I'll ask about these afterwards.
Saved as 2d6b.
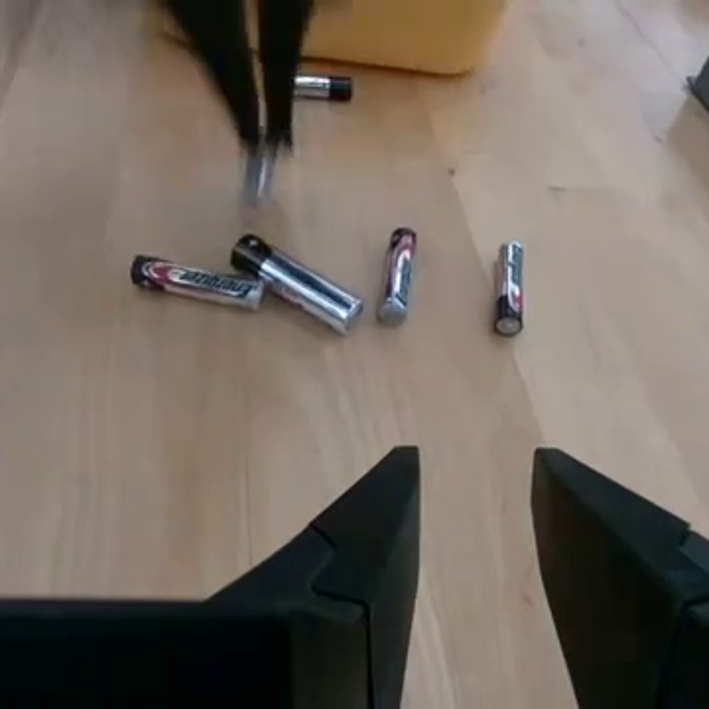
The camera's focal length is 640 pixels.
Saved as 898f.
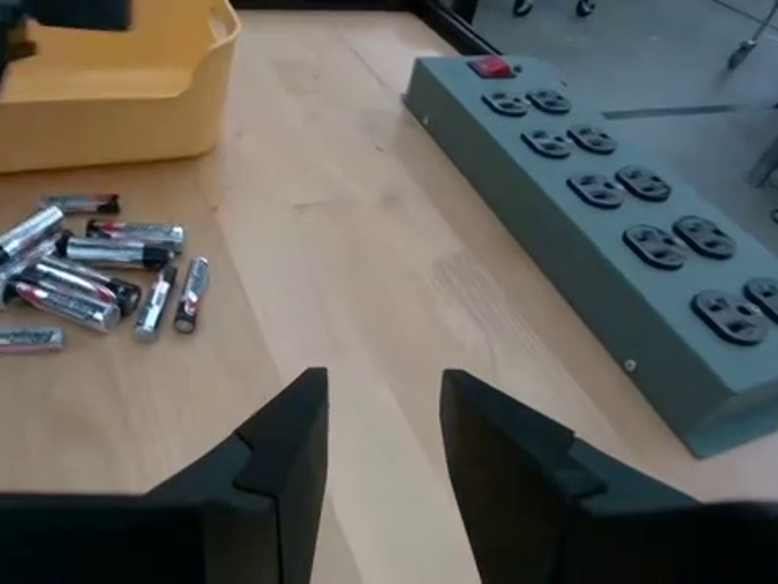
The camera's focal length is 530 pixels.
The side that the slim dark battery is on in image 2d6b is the right.
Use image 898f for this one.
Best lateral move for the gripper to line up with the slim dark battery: left.
